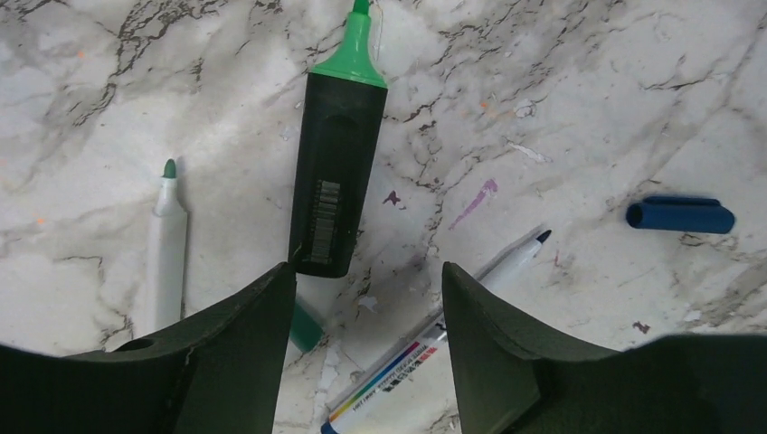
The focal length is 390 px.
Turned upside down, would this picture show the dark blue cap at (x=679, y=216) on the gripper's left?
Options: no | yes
yes
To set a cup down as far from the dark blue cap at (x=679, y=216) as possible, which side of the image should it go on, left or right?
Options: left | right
left
